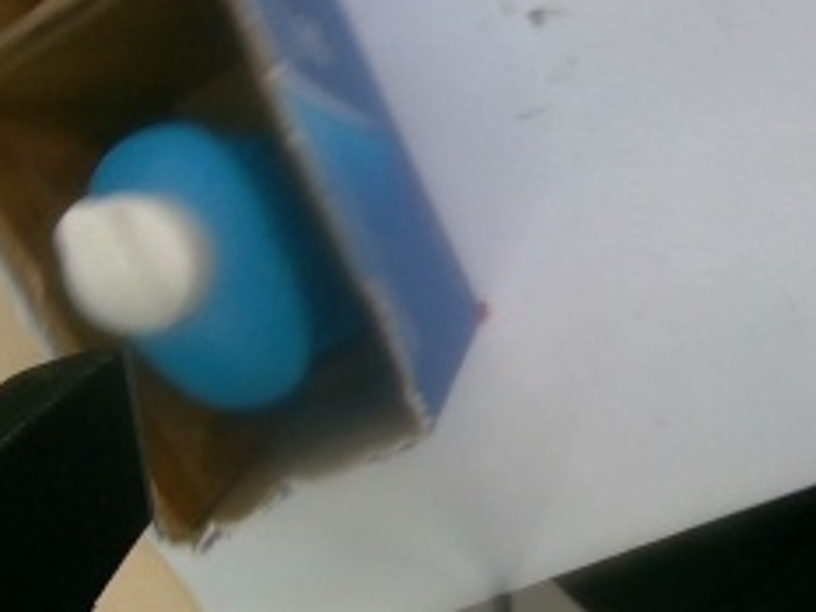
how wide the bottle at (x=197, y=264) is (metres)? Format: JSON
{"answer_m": 0.067}
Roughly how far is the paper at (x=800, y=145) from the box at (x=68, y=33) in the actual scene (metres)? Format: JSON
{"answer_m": 0.293}
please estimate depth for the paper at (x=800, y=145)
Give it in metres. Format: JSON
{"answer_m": 0.338}
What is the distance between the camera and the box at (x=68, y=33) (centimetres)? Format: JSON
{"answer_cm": 21.2}
